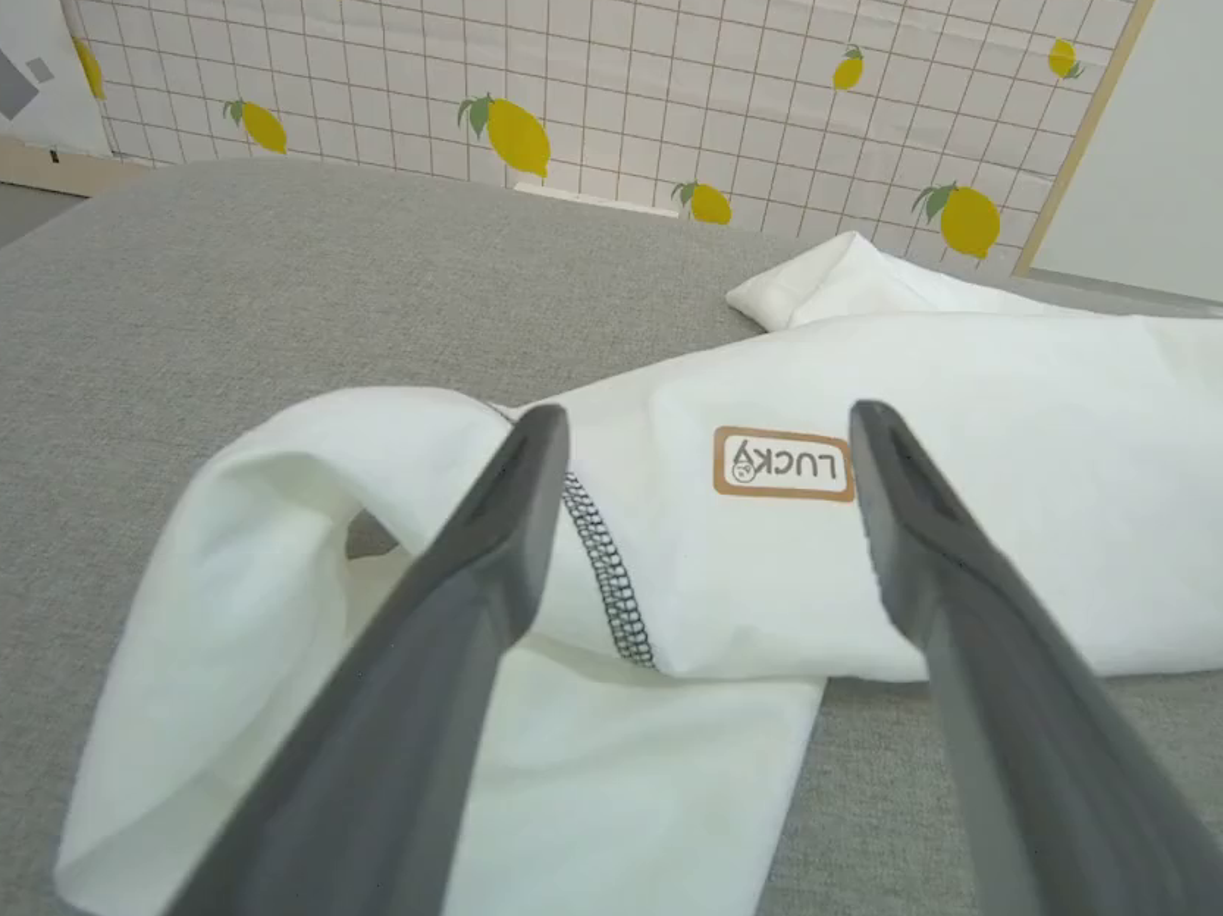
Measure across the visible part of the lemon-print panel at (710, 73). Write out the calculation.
Actual size ≈ 125.0 cm
Endpoints: (104, 73), (1106, 73)
Apparent size = 1106 - 104 = 1002 px
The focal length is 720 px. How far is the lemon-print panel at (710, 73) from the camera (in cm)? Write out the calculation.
Distance = focal length * actual size / apparent size = 720 * 125.0 / 1002 = 89.8 cm
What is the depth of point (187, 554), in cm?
12.6
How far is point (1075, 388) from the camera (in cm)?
25.6
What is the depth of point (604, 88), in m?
0.880
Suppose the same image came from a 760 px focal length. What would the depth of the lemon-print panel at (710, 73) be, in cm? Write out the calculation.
Distance = focal length * actual size / apparent size = 760 * 125.0 / 1002 = 94.8 cm
